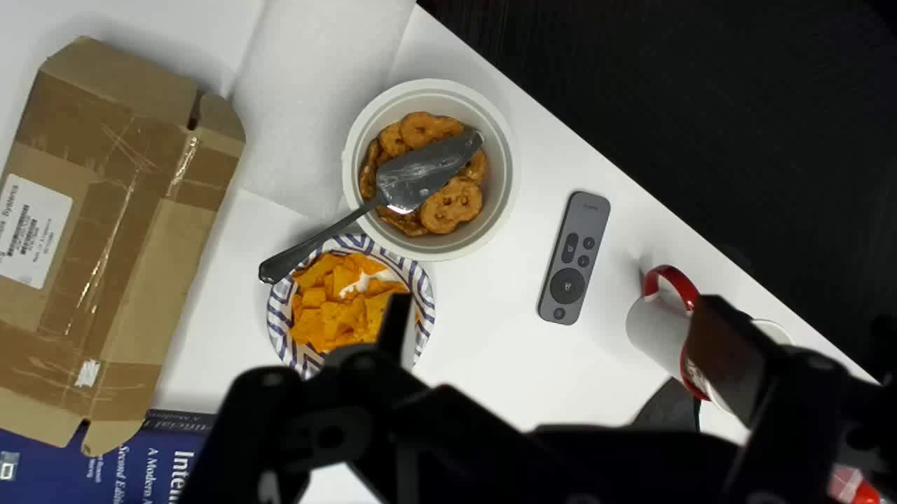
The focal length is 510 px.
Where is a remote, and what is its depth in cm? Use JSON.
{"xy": [574, 259], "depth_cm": 55.4}
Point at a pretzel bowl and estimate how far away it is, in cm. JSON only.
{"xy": [508, 182], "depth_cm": 49.4}
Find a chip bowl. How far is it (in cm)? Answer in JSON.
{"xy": [424, 308], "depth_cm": 51.6}
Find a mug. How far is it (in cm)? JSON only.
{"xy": [656, 325], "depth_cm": 53.6}
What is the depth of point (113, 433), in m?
0.432
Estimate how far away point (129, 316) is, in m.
0.407
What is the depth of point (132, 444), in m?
0.445
